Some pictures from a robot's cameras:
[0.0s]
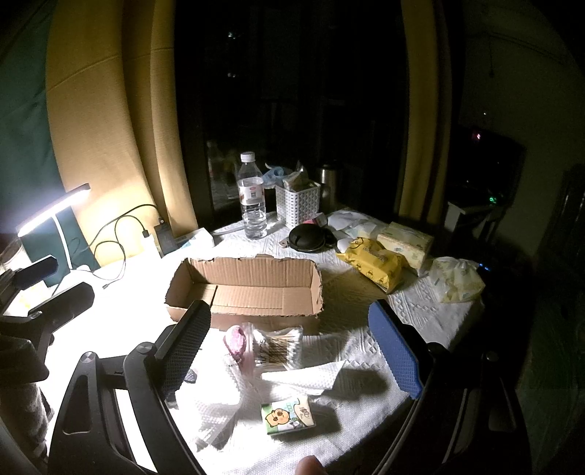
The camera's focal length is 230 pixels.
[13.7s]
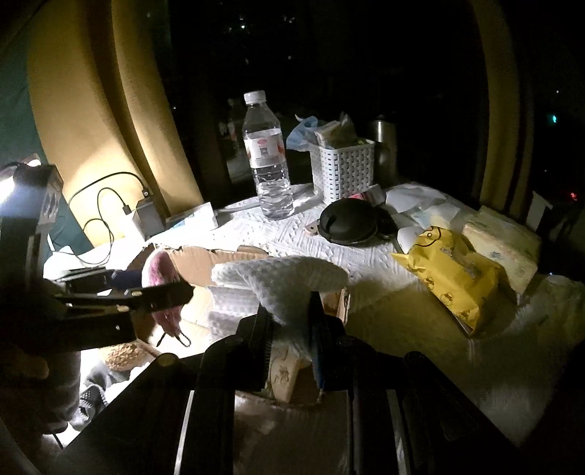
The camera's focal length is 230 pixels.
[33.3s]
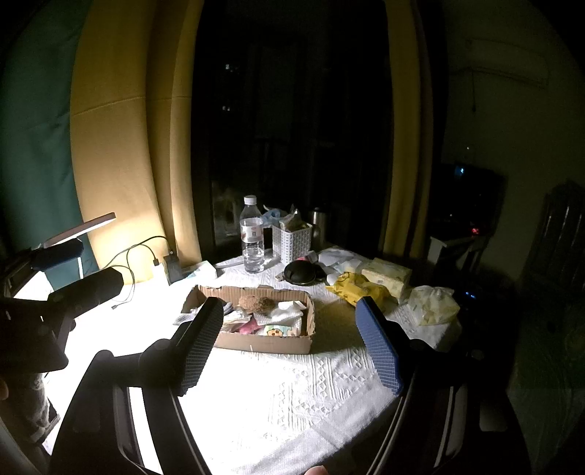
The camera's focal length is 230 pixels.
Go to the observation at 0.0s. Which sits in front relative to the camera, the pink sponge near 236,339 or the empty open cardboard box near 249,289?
the pink sponge

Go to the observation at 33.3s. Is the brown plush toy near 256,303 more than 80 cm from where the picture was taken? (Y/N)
N

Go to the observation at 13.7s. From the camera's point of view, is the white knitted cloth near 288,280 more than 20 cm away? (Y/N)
N

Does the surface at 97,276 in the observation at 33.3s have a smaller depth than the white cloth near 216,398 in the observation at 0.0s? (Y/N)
Y

